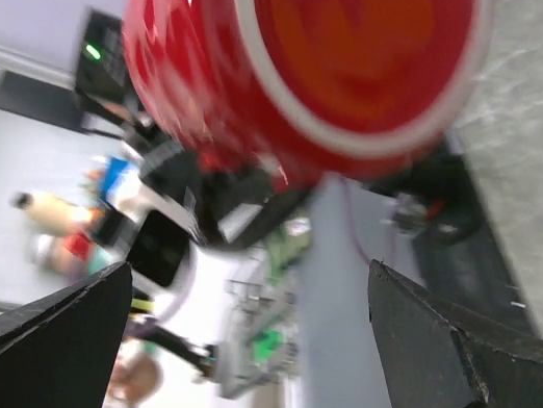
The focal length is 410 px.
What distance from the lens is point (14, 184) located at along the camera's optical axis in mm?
2601

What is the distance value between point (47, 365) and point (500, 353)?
91 millimetres

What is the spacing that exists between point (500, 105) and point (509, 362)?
55.5 centimetres

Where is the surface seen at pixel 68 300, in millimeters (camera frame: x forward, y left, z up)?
(99, 51, -24)

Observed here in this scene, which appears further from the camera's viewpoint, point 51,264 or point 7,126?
point 7,126

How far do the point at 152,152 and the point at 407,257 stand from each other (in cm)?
49.8

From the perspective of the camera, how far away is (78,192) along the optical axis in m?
2.702

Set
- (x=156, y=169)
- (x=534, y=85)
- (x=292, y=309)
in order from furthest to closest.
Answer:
(x=292, y=309) > (x=534, y=85) > (x=156, y=169)

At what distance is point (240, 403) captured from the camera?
3.901 ft

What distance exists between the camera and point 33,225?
254.7 cm

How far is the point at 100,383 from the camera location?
0.380 ft

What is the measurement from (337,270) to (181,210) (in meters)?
0.605

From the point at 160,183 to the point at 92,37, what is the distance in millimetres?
117

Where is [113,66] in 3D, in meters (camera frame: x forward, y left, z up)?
(0.261, 0.101, 0.088)

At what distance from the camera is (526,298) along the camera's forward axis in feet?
1.396

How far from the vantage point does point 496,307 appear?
1.482 feet

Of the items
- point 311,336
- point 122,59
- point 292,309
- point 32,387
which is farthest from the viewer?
point 292,309

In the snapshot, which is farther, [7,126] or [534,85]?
[7,126]

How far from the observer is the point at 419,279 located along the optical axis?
576 millimetres

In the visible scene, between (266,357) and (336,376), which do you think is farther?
(266,357)

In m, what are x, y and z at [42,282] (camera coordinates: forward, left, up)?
(2.444, 1.408, -0.482)

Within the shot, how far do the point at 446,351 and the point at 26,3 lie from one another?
91.9cm

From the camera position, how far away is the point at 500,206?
1.601ft
